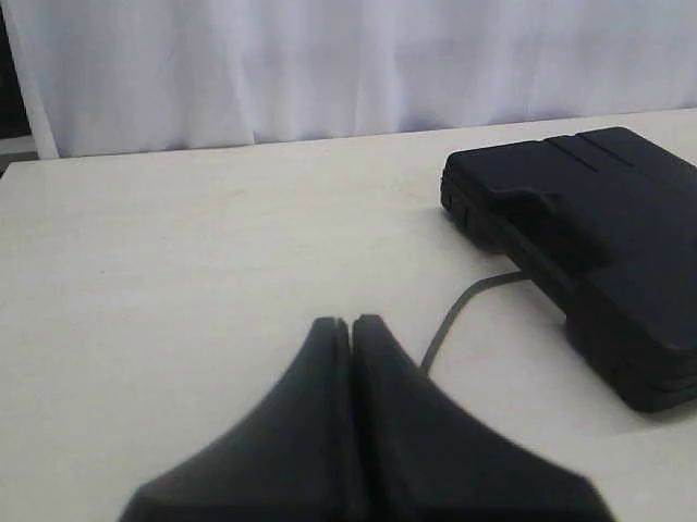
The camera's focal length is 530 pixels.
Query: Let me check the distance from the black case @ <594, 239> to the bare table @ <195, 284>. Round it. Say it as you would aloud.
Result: thirty-one centimetres
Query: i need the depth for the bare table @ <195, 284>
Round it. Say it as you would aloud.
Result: forty-four centimetres
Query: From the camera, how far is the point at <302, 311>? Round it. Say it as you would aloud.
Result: forty-two centimetres
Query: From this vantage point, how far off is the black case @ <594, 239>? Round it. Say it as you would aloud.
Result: thirty-eight centimetres
